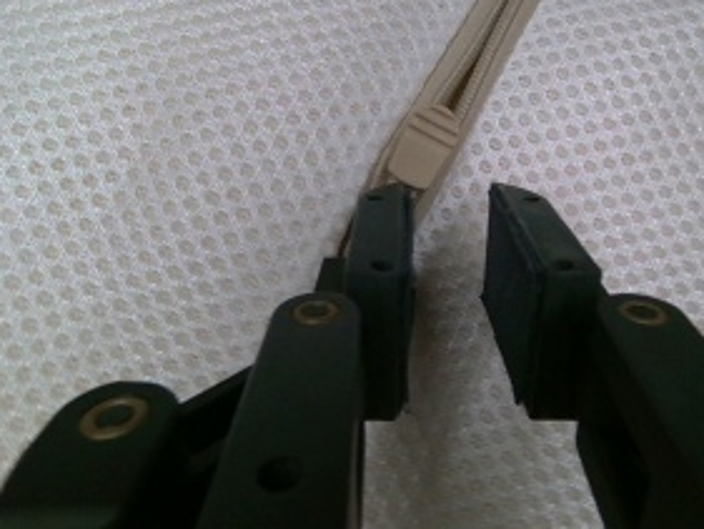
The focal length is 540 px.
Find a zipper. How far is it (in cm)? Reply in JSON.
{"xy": [432, 134], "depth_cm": 11.5}
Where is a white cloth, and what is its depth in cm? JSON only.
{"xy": [174, 76], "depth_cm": 11.6}
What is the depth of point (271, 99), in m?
0.115
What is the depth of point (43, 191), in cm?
10.8
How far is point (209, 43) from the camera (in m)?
0.118
